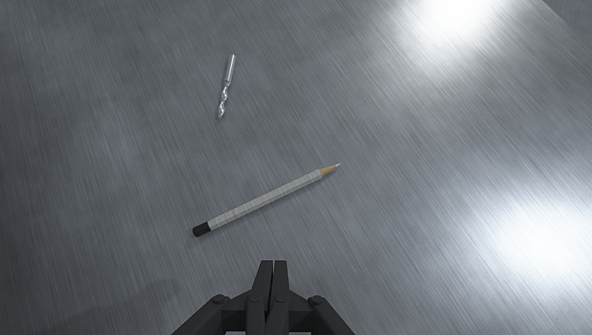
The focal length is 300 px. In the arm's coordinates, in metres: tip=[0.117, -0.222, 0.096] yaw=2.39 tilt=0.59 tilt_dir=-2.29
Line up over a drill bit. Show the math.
Drill bit: pixel (226, 84)
Going straight down, the gripper lands at: (282, 271)
Error right in the picture ≈ -0.061 m
Error up in the picture ≈ 0.176 m
Picture right, in the arm's axes = (cos(yaw), sin(yaw)) = (cos(2.39), sin(2.39)) = (-0.731, 0.683)
Picture up, in the arm's axes = (-sin(yaw), cos(yaw)) = (-0.683, -0.731)
Move = error right × picture right + error up × picture up = -0.061 × (-0.731, 0.683) + 0.176 × (-0.683, -0.731) = (-0.076, -0.170) m
New position = tip + move = (0.117, -0.222) + (-0.076, -0.170) = (0.041, -0.392) m
Length of the move = √((-0.076)² + (-0.170)²) = 0.186 m
Lined up before moving (within 0.02 m)? 0.186 ≥ 0.02, so no
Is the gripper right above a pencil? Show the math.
Pencil: pixel (261, 201)
Going straight down, the gripper lands at: (282, 271)
Error right in the picture ≈ -0.019 m
Error up in the picture ≈ 0.057 m
Picture right, in the arm's axes = (cos(yaw), sin(yaw)) = (cos(2.39), sin(2.39)) = (-0.731, 0.683)
Picture up, in the arm's axes = (-sin(yaw), cos(yaw)) = (-0.683, -0.731)
Move = error right × picture right + error up × picture up = -0.019 × (-0.731, 0.683) + 0.057 × (-0.683, -0.731) = (-0.025, -0.055) m
New position = tip + move = (0.117, -0.222) + (-0.025, -0.055) = (0.092, -0.277) m
Length of the move = √((-0.025)² + (-0.055)²) = 0.060 m
Lined up (within 0.02 m)? 0.060 ≥ 0.02, so no
